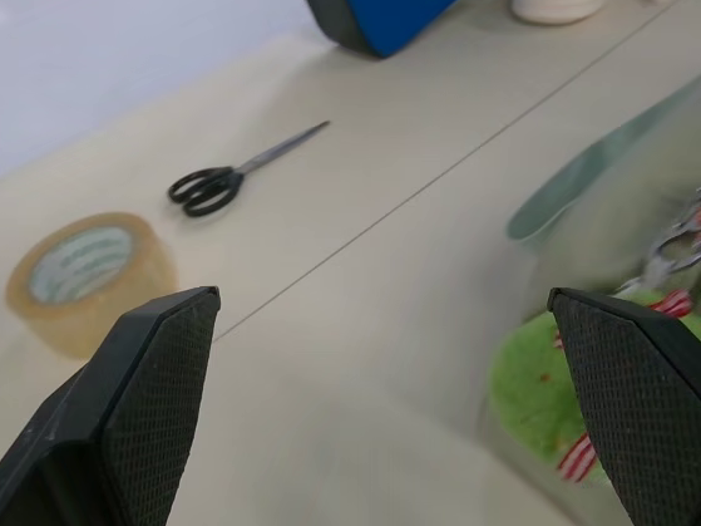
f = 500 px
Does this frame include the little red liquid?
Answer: No.
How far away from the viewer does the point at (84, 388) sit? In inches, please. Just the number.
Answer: 2.5
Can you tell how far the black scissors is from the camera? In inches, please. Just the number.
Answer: 17.2
